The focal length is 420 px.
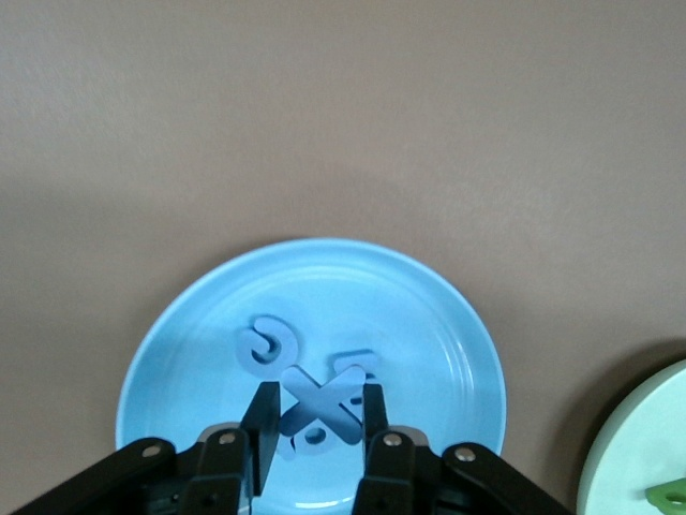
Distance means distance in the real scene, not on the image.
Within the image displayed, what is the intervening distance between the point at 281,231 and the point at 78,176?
0.331 feet

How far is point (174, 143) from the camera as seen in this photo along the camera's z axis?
0.205 m

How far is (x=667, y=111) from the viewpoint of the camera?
244mm

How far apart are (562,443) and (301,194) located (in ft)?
0.737

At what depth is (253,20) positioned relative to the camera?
203 millimetres

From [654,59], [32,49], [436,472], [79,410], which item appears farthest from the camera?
[654,59]

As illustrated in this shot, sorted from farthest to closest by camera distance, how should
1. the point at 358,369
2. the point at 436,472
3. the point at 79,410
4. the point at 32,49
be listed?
the point at 79,410 > the point at 32,49 > the point at 358,369 > the point at 436,472

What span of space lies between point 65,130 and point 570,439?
13.18 inches

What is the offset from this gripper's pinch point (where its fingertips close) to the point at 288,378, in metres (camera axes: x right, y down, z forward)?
(-0.009, -0.022, -0.021)

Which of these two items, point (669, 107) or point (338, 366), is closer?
point (338, 366)

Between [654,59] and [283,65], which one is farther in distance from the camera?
[654,59]

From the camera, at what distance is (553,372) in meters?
0.254

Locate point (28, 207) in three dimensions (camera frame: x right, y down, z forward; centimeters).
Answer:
(-15.3, -2.6, 19.8)

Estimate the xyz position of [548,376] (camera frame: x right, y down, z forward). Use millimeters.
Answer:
(124, 70, 254)

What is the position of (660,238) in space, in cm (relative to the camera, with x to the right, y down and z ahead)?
(19.4, -1.4, 25.4)

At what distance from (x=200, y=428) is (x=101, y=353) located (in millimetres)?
64

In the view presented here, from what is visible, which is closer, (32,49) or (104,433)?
(32,49)

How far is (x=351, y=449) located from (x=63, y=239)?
0.609ft

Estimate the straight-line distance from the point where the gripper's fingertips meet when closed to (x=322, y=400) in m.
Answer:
0.029

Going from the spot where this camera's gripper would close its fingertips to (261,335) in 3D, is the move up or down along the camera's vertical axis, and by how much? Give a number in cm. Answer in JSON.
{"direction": "up", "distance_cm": 2.5}

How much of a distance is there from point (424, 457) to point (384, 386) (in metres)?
0.115

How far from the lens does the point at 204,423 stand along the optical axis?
21.8 cm

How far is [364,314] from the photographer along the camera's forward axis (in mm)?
223

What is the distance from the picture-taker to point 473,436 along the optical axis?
23.1 cm

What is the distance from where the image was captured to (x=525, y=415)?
10.04 inches

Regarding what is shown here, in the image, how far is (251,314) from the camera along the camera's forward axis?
21.4 cm

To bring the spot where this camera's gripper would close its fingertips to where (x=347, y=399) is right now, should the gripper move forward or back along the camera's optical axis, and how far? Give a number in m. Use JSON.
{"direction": "back", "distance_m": 0.021}
